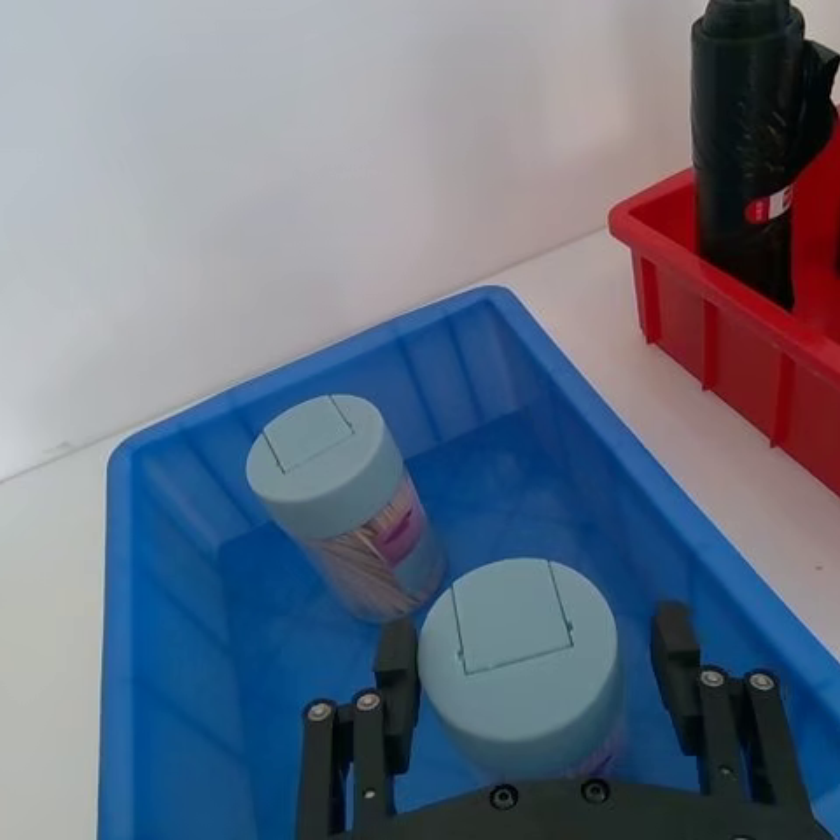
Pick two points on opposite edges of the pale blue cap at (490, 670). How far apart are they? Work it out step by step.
Real size ~ 4.7 cm
Edges: (421, 678), (620, 657)
Apparent size = sqrt((620 - 421)**2 + (678 - 657)**2) = 200 px
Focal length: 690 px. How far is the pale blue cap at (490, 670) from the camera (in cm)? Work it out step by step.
Depth = focal length * real size / apparent size = 690 * 4.7 / 200 = 16.2 cm
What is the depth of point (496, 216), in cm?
42.2
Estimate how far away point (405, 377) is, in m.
0.301
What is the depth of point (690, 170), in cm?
34.8
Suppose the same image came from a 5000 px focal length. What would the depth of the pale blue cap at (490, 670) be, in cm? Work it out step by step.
Depth = focal length * real size / apparent size = 5000 * 4.7 / 200 = 117.5 cm
